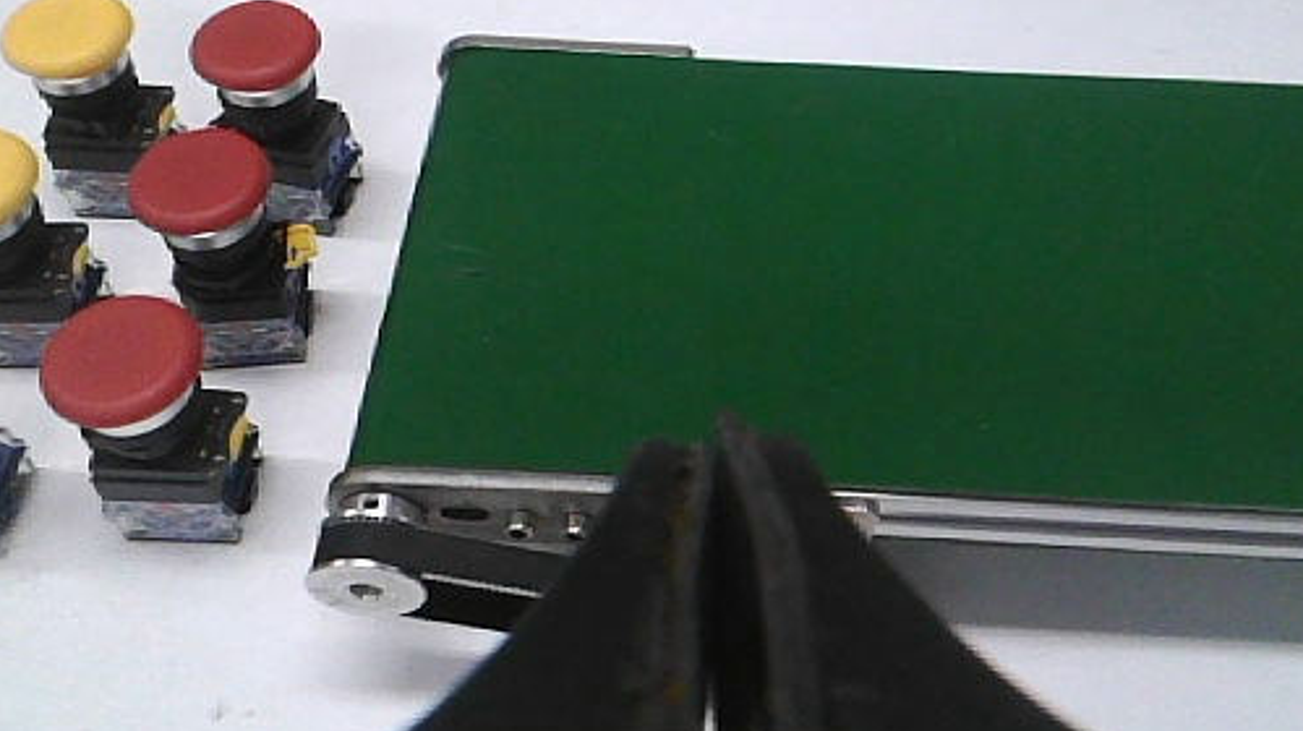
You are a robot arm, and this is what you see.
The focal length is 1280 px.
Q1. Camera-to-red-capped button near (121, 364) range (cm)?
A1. 31.6

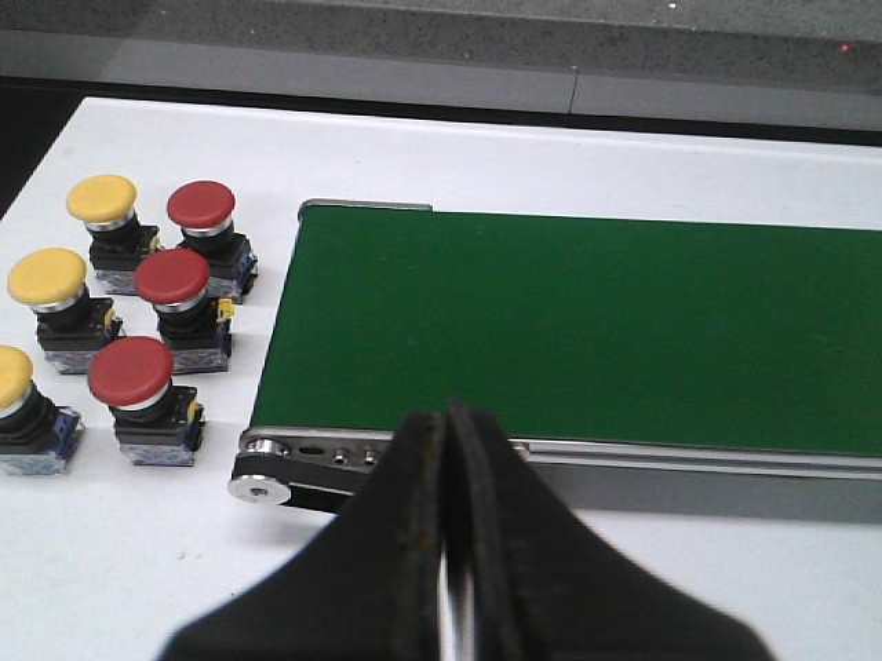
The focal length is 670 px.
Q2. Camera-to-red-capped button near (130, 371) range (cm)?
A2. 31.6

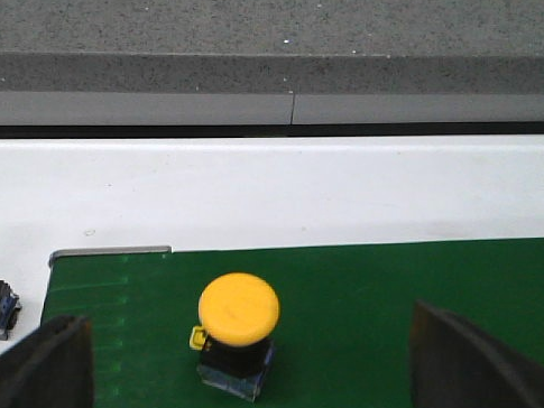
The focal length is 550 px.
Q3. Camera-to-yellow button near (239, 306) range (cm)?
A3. 25.9

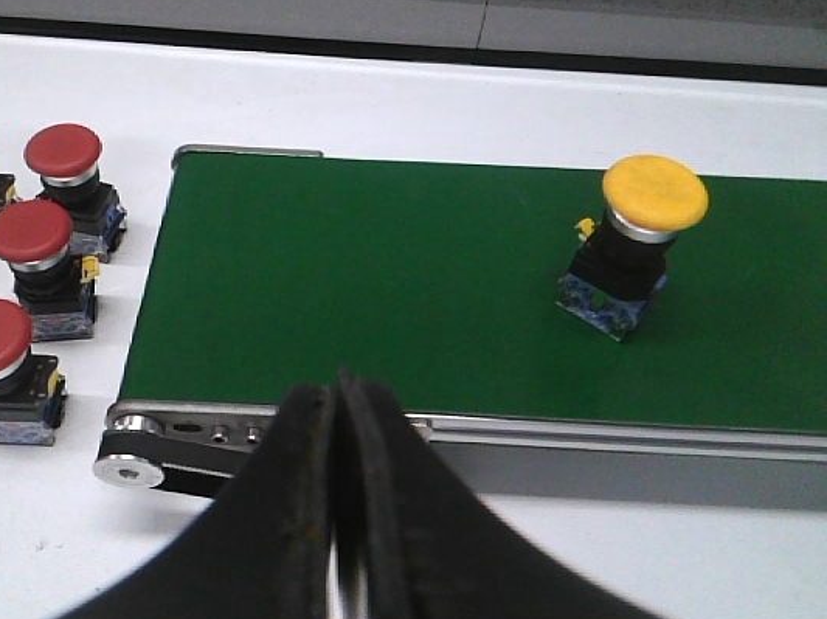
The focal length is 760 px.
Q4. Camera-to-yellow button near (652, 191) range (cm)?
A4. 29.3

